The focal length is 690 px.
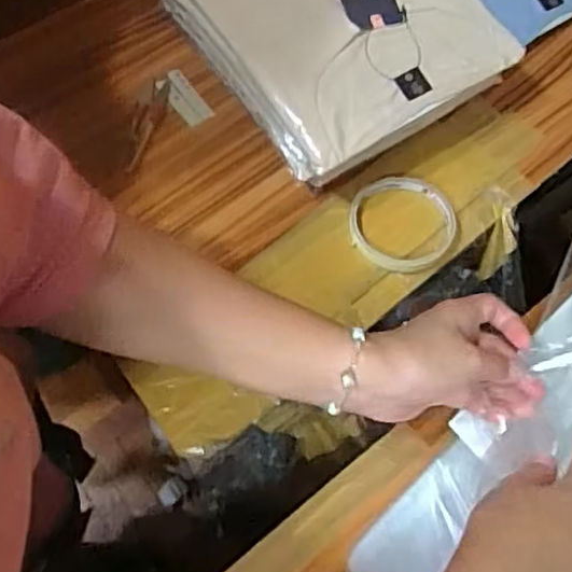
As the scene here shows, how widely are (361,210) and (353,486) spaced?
209mm

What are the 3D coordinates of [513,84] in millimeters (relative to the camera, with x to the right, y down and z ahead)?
(219, -197, 640)

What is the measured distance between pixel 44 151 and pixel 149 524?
3.472 ft

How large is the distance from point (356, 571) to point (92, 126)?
40.5 centimetres

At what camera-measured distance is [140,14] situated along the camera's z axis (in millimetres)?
647

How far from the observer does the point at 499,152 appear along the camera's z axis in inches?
23.95

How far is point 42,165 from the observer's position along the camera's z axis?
1.162ft

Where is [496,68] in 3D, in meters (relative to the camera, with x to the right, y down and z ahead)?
(0.176, -0.184, 0.553)

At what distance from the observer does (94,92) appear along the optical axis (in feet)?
2.007

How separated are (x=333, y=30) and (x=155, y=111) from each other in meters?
0.180

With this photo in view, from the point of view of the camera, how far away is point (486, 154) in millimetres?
608

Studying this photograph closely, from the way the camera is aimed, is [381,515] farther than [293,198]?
No

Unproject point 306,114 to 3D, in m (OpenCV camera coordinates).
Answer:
(0.016, -0.135, 0.520)

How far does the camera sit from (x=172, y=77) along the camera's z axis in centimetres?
62.0

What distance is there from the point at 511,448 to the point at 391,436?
0.266 ft

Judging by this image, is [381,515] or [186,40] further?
[186,40]

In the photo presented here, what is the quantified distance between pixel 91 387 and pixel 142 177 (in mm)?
916

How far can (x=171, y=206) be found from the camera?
0.572 metres

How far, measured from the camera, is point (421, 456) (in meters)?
0.514

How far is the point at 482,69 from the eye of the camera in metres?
0.550
